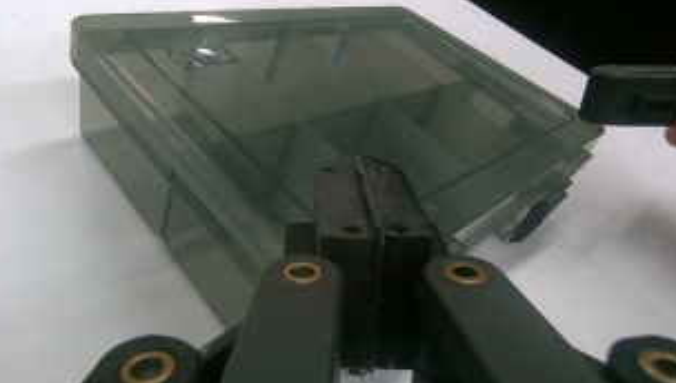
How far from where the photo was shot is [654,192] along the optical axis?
0.338m

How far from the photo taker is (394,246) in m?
0.083

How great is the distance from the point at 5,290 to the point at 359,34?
0.199 meters

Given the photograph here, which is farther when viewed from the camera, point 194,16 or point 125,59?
point 194,16

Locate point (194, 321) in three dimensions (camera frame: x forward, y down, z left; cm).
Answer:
(14.4, 4.0, 4.4)

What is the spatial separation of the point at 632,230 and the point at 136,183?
271 millimetres

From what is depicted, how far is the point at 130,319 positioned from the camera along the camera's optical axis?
13.7 cm

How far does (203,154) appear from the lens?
0.443ft

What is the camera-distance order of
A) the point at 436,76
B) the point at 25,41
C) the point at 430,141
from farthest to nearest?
1. the point at 436,76
2. the point at 25,41
3. the point at 430,141

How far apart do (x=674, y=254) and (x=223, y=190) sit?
0.273 m

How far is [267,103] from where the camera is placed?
0.566 ft

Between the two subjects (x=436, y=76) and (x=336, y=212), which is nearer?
(x=336, y=212)

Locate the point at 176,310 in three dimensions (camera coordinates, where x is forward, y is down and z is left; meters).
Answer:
(0.145, 0.037, 0.050)

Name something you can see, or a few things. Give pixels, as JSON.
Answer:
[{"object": "box", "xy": [301, 114]}]

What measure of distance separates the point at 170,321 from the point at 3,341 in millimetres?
43

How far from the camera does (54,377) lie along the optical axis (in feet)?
0.388

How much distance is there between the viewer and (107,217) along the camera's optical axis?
160 mm

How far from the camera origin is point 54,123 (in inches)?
7.14
